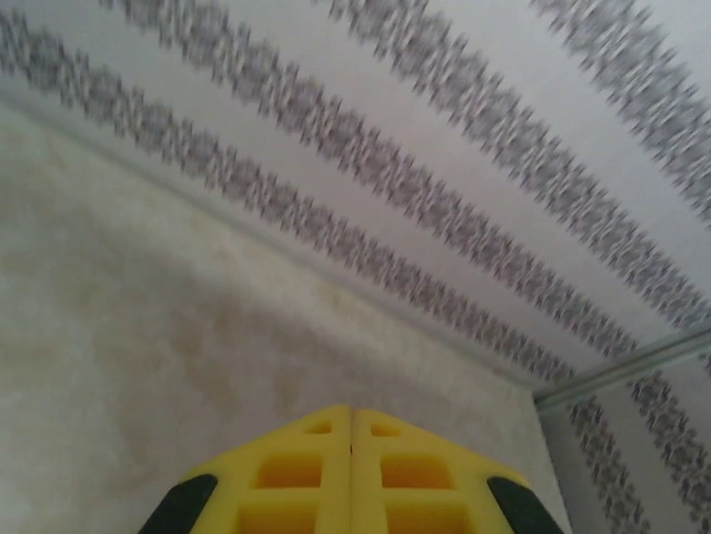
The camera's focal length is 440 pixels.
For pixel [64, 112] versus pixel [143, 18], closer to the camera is pixel [143, 18].
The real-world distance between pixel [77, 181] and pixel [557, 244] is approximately 650 millimeters.
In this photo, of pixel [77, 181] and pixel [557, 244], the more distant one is pixel [557, 244].
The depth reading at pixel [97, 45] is 450 millimeters.
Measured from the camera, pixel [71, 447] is 357 millimeters away.
